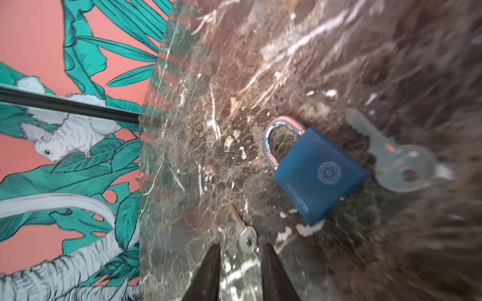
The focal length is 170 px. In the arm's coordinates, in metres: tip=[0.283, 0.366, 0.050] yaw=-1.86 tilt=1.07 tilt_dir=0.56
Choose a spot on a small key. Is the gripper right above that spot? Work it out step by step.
Small key: at (246, 233)
Where the gripper would land: (279, 239)
Offset right in the picture ≈ -0.034 m
Offset up in the picture ≈ -0.003 m
Picture right, in the arm's axes = (cos(yaw), sin(yaw)) = (cos(-1.86), sin(-1.86)) = (-0.285, -0.958)
Picture up, in the arm's axes = (-sin(yaw), cos(yaw)) = (0.958, -0.285)
Move = offset right × picture right + offset up × picture up = -0.034 × (-0.285, -0.958) + (-0.003) × (0.958, -0.285) = (0.007, 0.033) m
Goal = tip + move = (0.283, 0.366) + (0.007, 0.033) = (0.290, 0.399) m
Length of the move = √(0.007² + 0.033²) = 0.034 m
Lined up (within 0.02 m)? 0.034 ≥ 0.02, so no
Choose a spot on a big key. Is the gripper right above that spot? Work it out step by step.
Big key: at (396, 161)
Where the gripper would land: (279, 239)
Offset right in the picture ≈ 0.065 m
Offset up in the picture ≈ 0.044 m
Picture right, in the arm's axes = (cos(yaw), sin(yaw)) = (cos(-1.86), sin(-1.86)) = (-0.285, -0.958)
Picture up, in the arm's axes = (-sin(yaw), cos(yaw)) = (0.958, -0.285)
Move = offset right × picture right + offset up × picture up = 0.065 × (-0.285, -0.958) + 0.044 × (0.958, -0.285) = (0.024, -0.075) m
Goal = tip + move = (0.283, 0.366) + (0.024, -0.075) = (0.307, 0.291) m
Length of the move = √(0.024² + (-0.075)²) = 0.079 m
Lined up (within 0.02 m)? 0.079 ≥ 0.02, so no
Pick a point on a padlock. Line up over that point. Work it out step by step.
Padlock: at (320, 174)
Where the gripper would land: (279, 239)
Offset right in the picture ≈ 0.039 m
Offset up in the picture ≈ 0.040 m
Picture right, in the arm's axes = (cos(yaw), sin(yaw)) = (cos(-1.86), sin(-1.86)) = (-0.285, -0.958)
Picture up, in the arm's axes = (-sin(yaw), cos(yaw)) = (0.958, -0.285)
Move = offset right × picture right + offset up × picture up = 0.039 × (-0.285, -0.958) + 0.040 × (0.958, -0.285) = (0.027, -0.049) m
Goal = tip + move = (0.283, 0.366) + (0.027, -0.049) = (0.310, 0.317) m
Length of the move = √(0.027² + (-0.049)²) = 0.056 m
Lined up before the move (within 0.02 m)? 0.056 ≥ 0.02, so no
